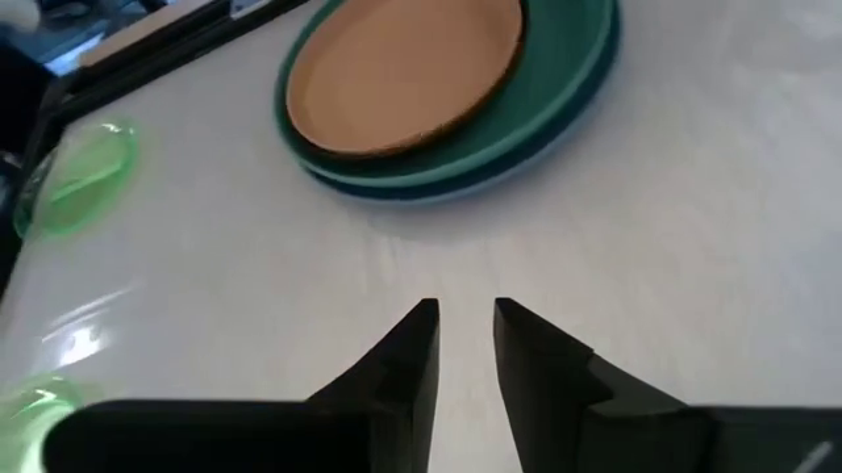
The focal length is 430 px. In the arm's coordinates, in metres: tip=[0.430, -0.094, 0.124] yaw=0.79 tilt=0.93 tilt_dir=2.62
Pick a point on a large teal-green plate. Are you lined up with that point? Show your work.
Large teal-green plate: pixel (569, 24)
Going straight down, the gripper lands at: (529, 402)
Error right in the image ≈ 0.060 m
Error up in the image ≈ 0.221 m
Image right, in the arm's axes = (cos(yaw), sin(yaw)) = (cos(0.79), sin(0.79)) = (0.704, 0.710)
Image up, in the arm's axes = (-sin(yaw), cos(yaw)) = (-0.710, 0.704)
Move = error right × image right + error up × image up = 0.060 × (0.704, 0.710) + 0.221 × (-0.710, 0.704) = (-0.115, 0.198) m
Target = tip + move = (0.430, -0.094) + (-0.115, 0.198) = (0.315, 0.104) m
Length of the move = √((-0.115)² + 0.198²) = 0.229 m
Lined up (within 0.02 m)? 0.229 ≥ 0.02, so no
